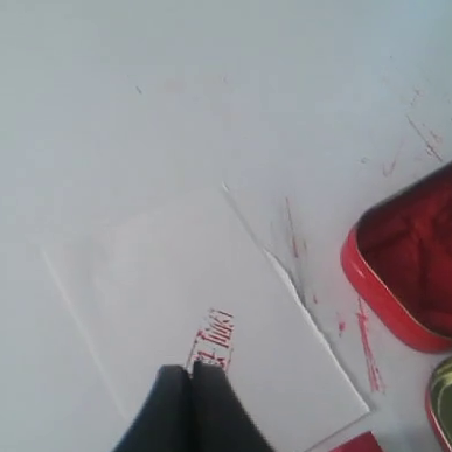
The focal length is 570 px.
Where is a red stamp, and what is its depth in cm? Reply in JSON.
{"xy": [211, 349], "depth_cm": 27.3}
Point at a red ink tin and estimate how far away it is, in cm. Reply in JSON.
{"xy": [447, 254], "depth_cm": 31.7}
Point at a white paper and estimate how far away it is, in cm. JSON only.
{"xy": [167, 286], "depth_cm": 28.6}
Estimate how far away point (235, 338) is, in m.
0.278
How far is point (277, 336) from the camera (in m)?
0.282
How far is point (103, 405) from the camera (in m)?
0.251
